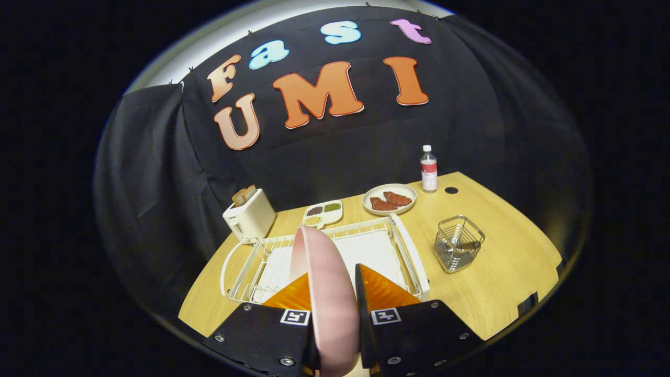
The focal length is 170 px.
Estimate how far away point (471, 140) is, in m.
0.616
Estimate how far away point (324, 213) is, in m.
0.629
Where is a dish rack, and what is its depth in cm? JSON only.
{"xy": [373, 242], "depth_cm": 42.0}
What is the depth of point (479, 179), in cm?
70.8
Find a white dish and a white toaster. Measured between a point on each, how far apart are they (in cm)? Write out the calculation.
White dish: at (401, 189), depth ≈ 64.0 cm
White toaster: at (249, 218), depth ≈ 51.6 cm
Gap in the image plane ≈ 55.4 cm
Depth gap = 64.0 − 51.6 = 12.4 cm
Distance = √(gap in the image plane² + depth gap²) = √(55.4² + 12.4²) = 56.8 cm
